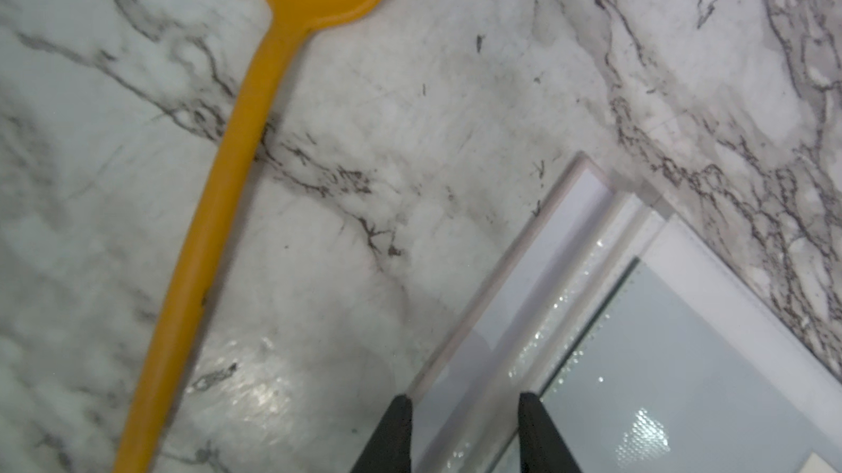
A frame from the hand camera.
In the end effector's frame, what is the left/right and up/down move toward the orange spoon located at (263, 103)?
The gripper should go 46mm to the left and 71mm up.
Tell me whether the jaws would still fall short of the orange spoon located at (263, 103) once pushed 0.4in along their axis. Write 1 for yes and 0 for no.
1
